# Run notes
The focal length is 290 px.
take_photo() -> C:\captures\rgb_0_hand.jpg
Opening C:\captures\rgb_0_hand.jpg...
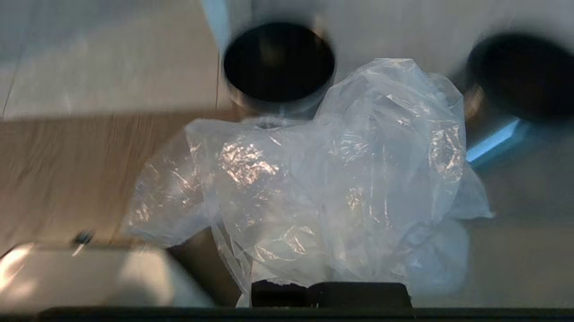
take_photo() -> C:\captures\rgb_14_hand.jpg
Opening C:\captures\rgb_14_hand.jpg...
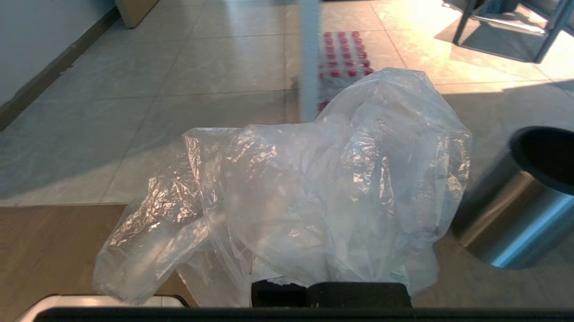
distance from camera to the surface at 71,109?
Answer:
1338 millimetres
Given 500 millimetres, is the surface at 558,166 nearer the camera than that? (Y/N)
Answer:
N
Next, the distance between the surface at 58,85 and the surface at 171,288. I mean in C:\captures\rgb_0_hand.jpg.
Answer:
777 millimetres
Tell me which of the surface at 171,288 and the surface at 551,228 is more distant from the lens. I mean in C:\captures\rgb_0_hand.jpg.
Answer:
the surface at 551,228
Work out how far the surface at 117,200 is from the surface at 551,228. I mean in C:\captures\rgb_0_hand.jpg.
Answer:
1104 millimetres
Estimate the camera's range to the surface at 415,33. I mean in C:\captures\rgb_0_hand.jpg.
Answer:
890 millimetres
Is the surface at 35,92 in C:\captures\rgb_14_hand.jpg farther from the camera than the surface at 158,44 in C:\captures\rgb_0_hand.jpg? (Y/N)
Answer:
Y
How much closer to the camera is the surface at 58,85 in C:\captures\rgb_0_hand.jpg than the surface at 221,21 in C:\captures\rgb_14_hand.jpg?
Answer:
1142 millimetres
